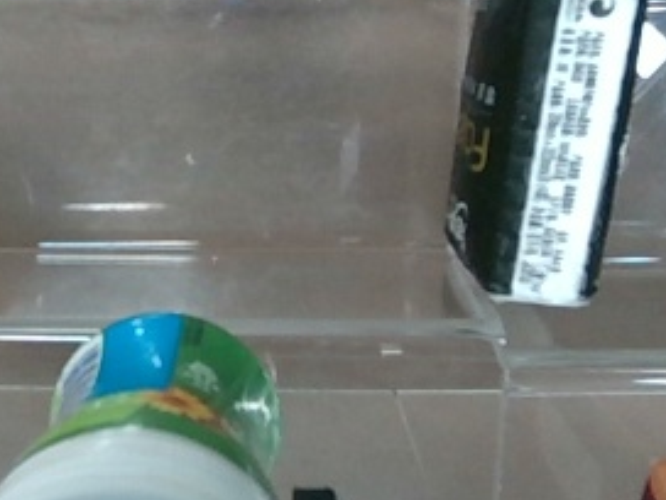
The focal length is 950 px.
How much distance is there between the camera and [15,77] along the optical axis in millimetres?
334

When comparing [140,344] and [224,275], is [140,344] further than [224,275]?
No

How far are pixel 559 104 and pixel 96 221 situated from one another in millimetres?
195

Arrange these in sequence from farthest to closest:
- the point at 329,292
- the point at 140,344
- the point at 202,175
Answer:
the point at 202,175
the point at 329,292
the point at 140,344

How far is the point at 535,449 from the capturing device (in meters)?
0.236

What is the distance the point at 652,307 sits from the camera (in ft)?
1.154

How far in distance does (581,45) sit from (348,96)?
0.144m

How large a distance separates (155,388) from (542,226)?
9.8 centimetres

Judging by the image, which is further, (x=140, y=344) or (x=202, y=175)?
(x=202, y=175)

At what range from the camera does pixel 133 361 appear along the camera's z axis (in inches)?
7.10

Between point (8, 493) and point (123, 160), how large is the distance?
8.79 inches

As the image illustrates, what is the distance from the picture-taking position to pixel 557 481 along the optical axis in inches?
9.45

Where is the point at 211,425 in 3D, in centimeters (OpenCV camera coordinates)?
(-2.0, 2.9, 15.7)

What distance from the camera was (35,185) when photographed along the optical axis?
34.4cm

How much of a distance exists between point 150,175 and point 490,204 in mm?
161

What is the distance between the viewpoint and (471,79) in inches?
9.51

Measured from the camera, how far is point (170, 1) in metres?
0.332

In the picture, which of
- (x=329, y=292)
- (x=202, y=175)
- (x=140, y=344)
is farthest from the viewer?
(x=202, y=175)

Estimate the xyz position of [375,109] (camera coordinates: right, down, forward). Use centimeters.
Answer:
(1.5, -5.1, 34.7)

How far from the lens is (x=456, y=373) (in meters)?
0.267

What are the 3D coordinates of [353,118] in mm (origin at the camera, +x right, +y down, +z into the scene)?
(7, -48, 347)

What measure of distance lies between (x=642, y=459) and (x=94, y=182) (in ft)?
0.684
